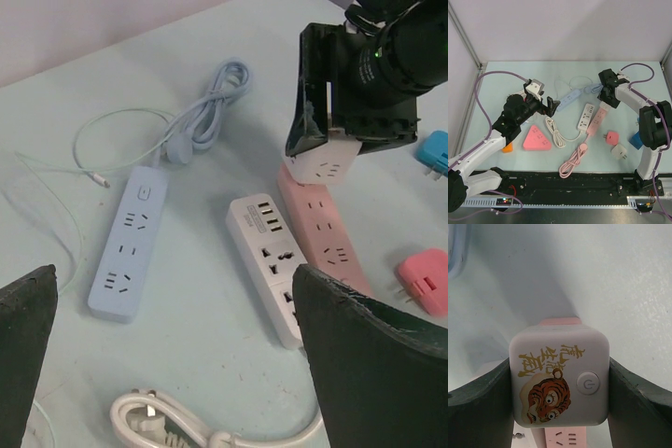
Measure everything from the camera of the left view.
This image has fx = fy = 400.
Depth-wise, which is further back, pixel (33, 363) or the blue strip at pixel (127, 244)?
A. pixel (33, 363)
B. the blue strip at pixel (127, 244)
B.
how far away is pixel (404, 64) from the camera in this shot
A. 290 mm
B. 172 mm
A.
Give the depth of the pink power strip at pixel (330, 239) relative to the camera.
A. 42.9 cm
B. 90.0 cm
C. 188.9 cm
A.
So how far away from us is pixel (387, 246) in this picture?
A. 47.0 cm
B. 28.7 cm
A.
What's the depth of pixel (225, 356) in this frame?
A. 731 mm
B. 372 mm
B.
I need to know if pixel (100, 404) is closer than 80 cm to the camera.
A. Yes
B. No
A.
